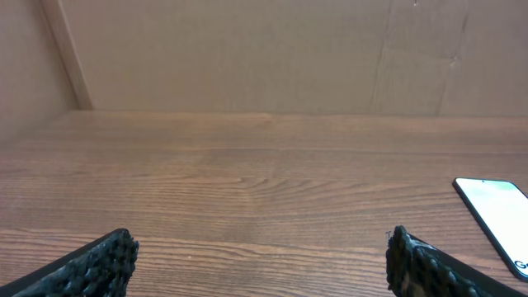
Determine the left-right offset of the phone from the fingertips. Reply in plain English.
296 mm right, more or less.
Estimate how far from the lens the phone is. Reply in plain English.
343 mm from the camera.
